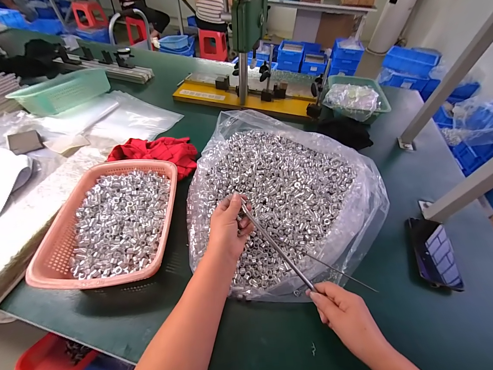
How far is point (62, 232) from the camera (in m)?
0.419
